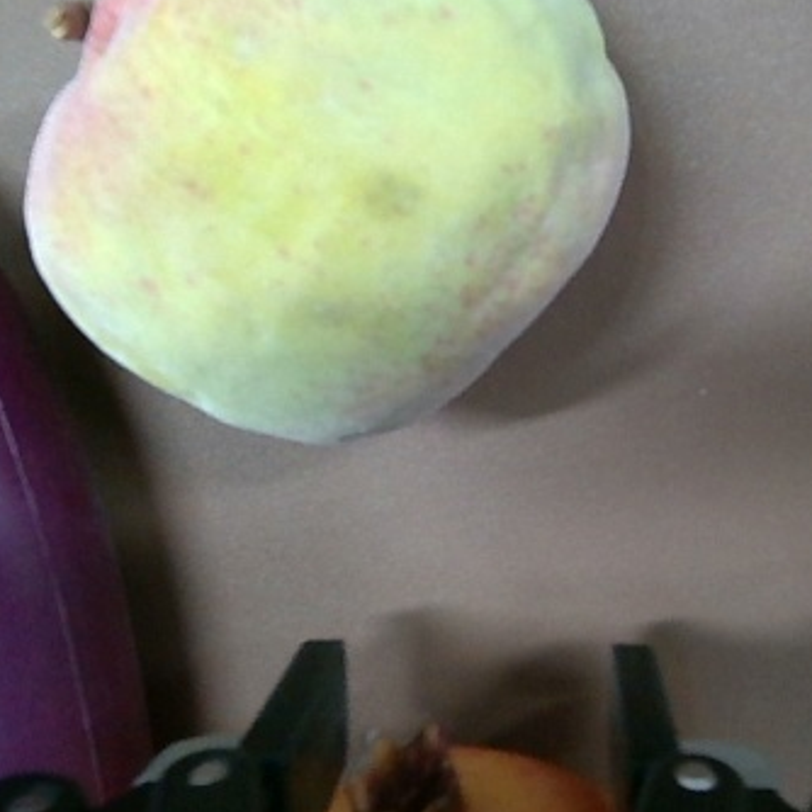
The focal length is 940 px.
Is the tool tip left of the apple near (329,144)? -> No.
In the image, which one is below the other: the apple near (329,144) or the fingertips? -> The fingertips.
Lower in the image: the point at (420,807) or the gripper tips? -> The point at (420,807).
